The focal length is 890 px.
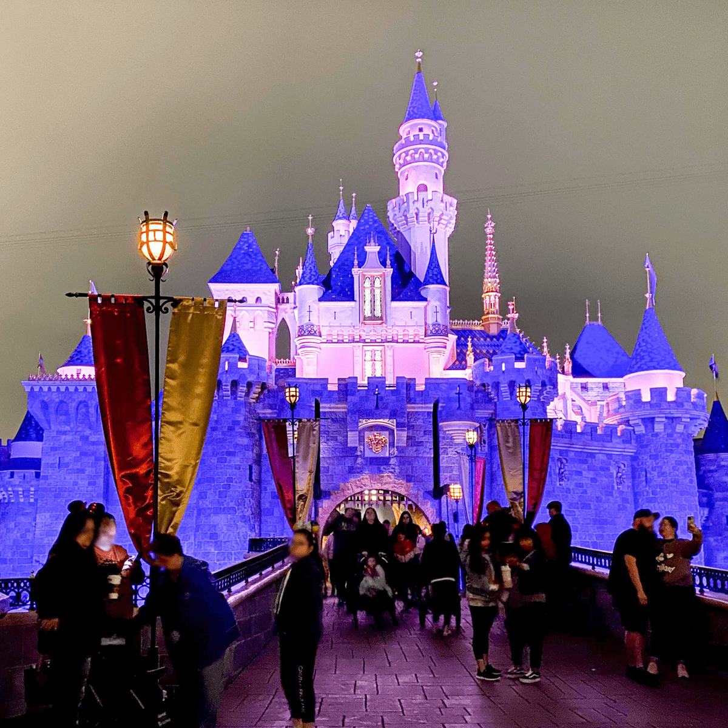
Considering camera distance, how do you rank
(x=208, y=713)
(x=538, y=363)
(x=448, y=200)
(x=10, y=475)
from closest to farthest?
(x=208, y=713) < (x=538, y=363) < (x=10, y=475) < (x=448, y=200)

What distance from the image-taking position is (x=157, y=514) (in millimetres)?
7785

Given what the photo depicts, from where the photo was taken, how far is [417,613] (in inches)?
596

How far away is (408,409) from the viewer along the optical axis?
1186 inches

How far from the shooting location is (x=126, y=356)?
26.0 ft

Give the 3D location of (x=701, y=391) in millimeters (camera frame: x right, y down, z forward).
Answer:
(12648, 1034, 33250)

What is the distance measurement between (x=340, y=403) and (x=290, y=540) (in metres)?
23.7

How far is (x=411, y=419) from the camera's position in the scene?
3009 centimetres

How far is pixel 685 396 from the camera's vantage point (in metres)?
33.0

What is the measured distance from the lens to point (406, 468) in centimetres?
2970

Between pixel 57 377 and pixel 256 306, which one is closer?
pixel 57 377

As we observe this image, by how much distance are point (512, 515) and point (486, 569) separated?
4.39m

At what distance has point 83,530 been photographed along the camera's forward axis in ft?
19.8

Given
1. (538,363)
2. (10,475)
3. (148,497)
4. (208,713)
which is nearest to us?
(208,713)

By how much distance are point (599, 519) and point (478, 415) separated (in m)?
6.48

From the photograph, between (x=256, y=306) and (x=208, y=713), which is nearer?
(x=208, y=713)

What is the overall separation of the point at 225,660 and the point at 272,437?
16512 mm

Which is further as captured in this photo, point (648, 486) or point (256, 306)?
point (256, 306)

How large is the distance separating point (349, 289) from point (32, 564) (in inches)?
676

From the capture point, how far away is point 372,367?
3862 centimetres

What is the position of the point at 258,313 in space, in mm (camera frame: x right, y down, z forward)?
(-5043, -2413, 42281)

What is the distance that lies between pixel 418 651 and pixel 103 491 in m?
23.0

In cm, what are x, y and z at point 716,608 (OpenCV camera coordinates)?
(358, 248, 901)
